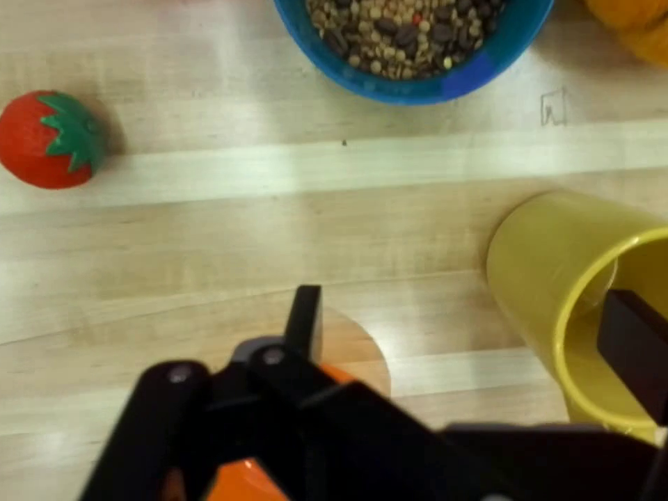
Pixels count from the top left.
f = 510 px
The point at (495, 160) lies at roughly two hundred seventy-five millimetres from the camera.
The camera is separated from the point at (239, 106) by two hundred sixty-six millimetres.
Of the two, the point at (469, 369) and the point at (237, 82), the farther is the point at (469, 369).
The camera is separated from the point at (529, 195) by two hundred eighty millimetres.
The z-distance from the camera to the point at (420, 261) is two hundred ninety millimetres.
